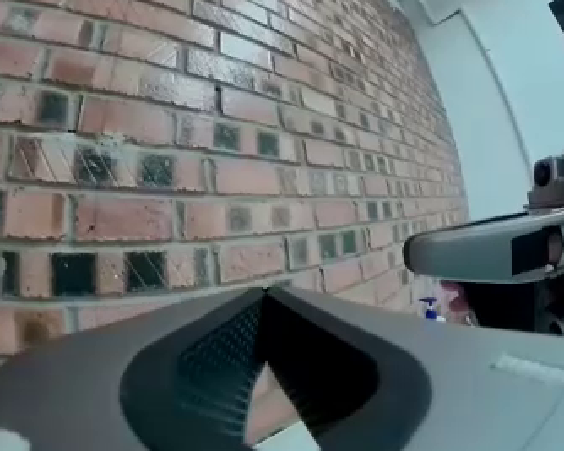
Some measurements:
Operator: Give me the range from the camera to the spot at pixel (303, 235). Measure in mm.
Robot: Depth: 439 mm.
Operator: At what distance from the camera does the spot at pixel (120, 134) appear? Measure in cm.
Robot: Close to 25.3 cm.
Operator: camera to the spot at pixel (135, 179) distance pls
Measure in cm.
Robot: Somewhere near 26.7 cm.
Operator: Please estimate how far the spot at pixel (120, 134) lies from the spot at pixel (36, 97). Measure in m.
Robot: Estimated: 0.111 m.
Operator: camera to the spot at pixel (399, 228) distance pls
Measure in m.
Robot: Approximately 0.678 m.
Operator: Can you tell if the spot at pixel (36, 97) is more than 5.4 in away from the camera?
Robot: yes
